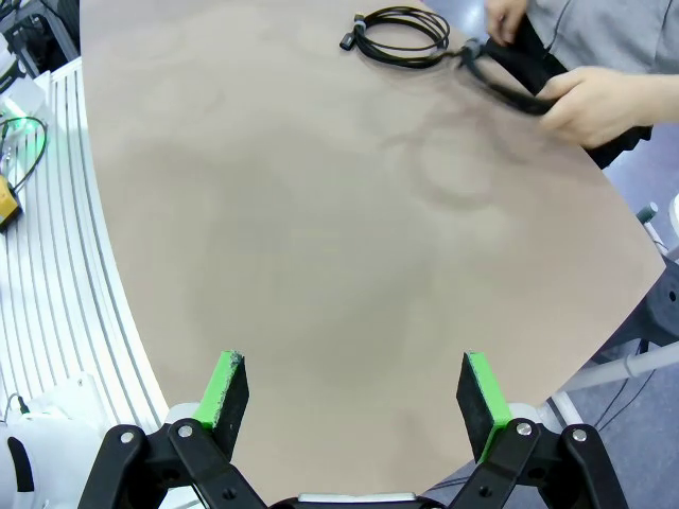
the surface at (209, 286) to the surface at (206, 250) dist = 4.0 cm
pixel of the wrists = (605, 104)
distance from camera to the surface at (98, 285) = 50.9 cm
